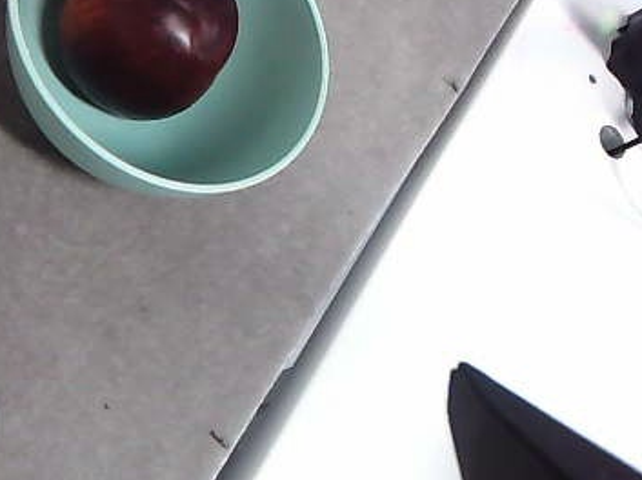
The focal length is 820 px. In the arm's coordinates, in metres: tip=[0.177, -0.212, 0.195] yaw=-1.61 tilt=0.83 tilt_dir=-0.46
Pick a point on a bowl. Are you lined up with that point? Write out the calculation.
Bowl: pixel (255, 144)
Where the gripper would land if it went straight down: (10, 467)
Error right in the image ≈ 0.075 m
Error up in the image ≈ 0.115 m
Image right, in the arm's axes = (cos(yaw), sin(yaw)) = (cos(-1.61), sin(-1.61)) = (-0.039, -0.999)
Image up, in the arm's axes = (-sin(yaw), cos(yaw)) = (0.999, -0.039)
Move = error right × image right + error up × image up = 0.075 × (-0.039, -0.999) + 0.115 × (0.999, -0.039) = (0.112, -0.079) m
Target = tip + move = (0.177, -0.212) + (0.112, -0.079) = (0.289, -0.291) m
Distance to move = √(0.112² + (-0.079)²) = 0.137 m
Lined up (within 0.02 m)? 0.137 ≥ 0.02, so no
